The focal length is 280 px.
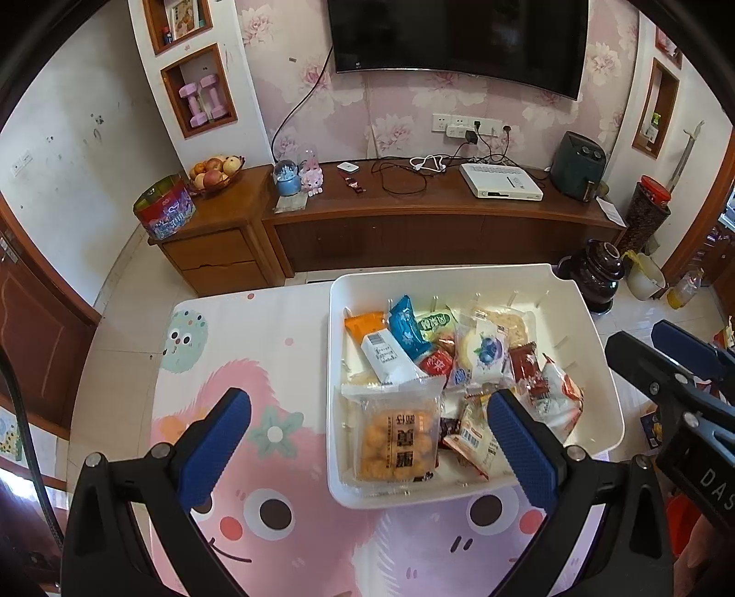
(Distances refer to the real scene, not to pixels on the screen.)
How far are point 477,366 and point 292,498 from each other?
258 millimetres

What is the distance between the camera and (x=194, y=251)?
38.48 inches

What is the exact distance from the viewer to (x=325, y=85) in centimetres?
88.4

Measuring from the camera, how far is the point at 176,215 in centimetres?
83.3

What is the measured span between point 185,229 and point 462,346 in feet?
3.377

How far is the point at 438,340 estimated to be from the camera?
0.338 meters

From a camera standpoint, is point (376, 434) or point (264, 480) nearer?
point (376, 434)

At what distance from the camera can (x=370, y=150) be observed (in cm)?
117.5

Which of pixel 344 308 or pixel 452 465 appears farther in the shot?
pixel 344 308

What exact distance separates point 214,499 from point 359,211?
0.981 m

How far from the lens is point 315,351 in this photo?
1.221 ft

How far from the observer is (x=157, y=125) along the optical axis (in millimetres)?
1602

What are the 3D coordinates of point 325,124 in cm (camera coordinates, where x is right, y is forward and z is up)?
(-17.8, 105.1, 83.1)

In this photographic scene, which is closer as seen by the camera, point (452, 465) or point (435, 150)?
point (452, 465)

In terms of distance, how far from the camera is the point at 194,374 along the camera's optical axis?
363 millimetres

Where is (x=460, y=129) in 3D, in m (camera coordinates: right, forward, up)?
(0.431, 1.036, 0.826)

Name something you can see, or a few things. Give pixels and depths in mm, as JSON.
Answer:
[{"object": "pink counter", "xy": [276, 349], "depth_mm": 377}]

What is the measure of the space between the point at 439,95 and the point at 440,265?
2.617 ft
